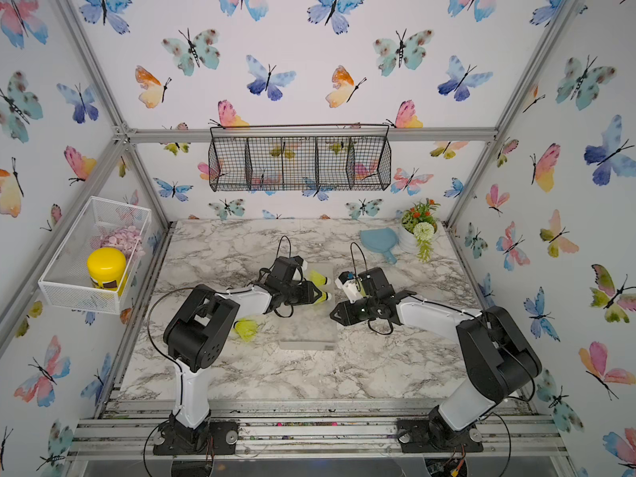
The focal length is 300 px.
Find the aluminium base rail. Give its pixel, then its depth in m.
(314, 428), 0.777 m
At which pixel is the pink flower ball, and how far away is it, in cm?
(128, 239), 70.5 cm
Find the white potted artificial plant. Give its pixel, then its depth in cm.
(419, 224), 101.9 cm
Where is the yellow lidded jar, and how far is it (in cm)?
(107, 266), 64.1 cm
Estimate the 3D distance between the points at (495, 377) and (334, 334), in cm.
51.0
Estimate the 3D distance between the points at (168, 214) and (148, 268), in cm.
23.6
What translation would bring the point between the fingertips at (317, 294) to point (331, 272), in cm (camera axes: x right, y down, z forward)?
5.1, -6.6, 5.0
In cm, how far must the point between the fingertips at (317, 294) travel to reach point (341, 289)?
11.7
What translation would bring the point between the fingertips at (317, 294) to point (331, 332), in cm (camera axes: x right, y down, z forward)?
4.1, 11.6, -2.9
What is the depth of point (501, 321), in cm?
49.4
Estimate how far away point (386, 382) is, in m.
0.844
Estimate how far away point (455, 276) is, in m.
1.075
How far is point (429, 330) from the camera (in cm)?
60.0
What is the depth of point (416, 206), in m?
1.085
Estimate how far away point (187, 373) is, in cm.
54.6
